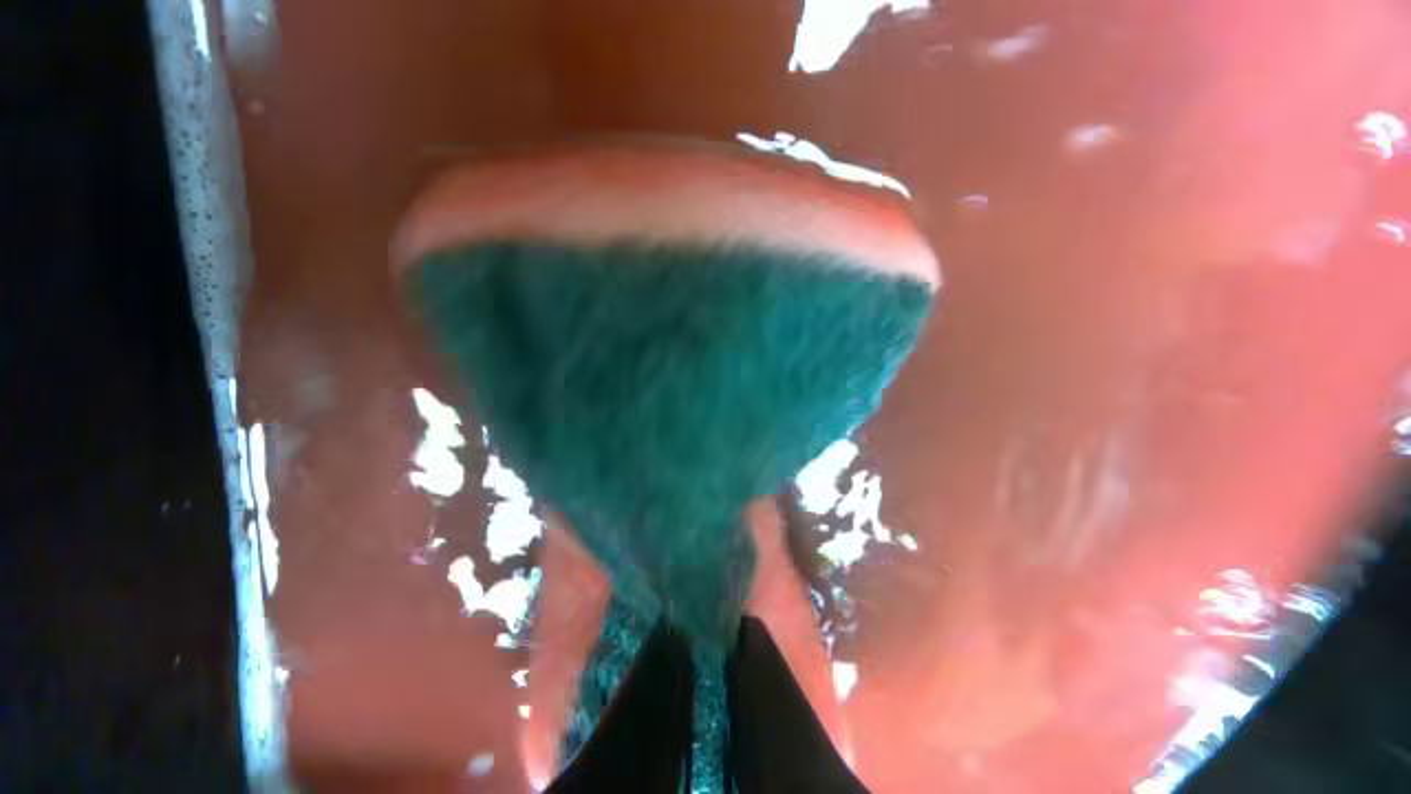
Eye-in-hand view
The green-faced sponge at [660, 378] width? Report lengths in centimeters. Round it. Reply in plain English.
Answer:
The physical width of the green-faced sponge at [660, 378] comes out to 6 centimeters.
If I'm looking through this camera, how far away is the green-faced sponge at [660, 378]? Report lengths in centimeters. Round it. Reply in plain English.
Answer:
In this image, the depth of the green-faced sponge at [660, 378] is roughly 9 centimeters.
